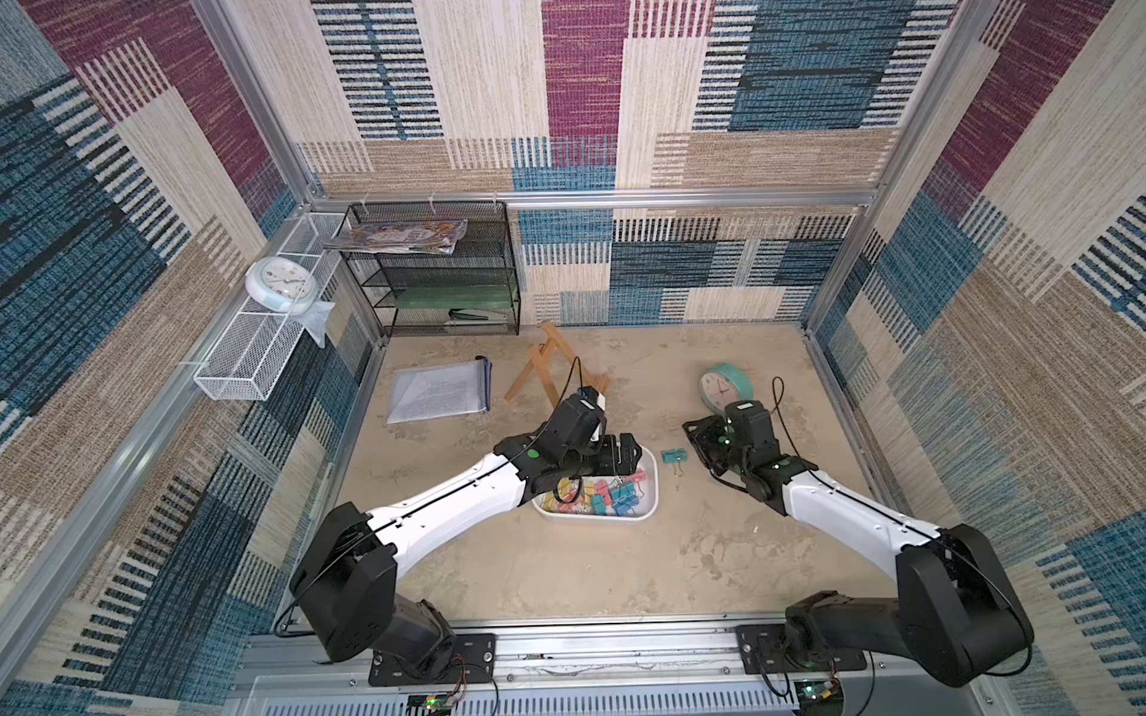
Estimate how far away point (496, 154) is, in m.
0.891
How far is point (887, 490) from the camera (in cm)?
97.6
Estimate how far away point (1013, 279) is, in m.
0.683
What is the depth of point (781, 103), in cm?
82.7
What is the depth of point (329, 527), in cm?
44.7
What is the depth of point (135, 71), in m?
0.586
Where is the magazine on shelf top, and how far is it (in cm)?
(385, 236), 88.4 cm
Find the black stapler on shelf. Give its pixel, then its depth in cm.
(459, 314), 112.8 cm
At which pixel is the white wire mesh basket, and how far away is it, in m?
(246, 361), 0.714 m
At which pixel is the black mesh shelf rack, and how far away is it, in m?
(472, 289), 1.122 m
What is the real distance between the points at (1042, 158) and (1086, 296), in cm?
20.8
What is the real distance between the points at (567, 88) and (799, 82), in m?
0.411
